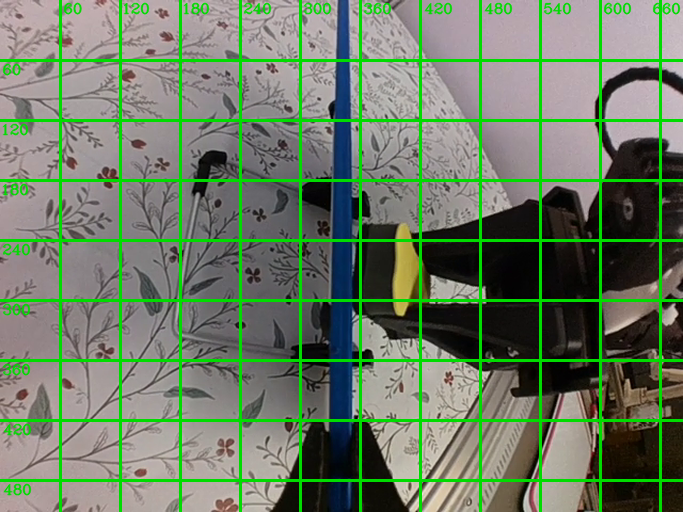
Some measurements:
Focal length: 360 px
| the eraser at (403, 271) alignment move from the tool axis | right 2.6 centimeters, up 1.8 centimeters |
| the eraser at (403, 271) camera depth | 14.3 centimeters |
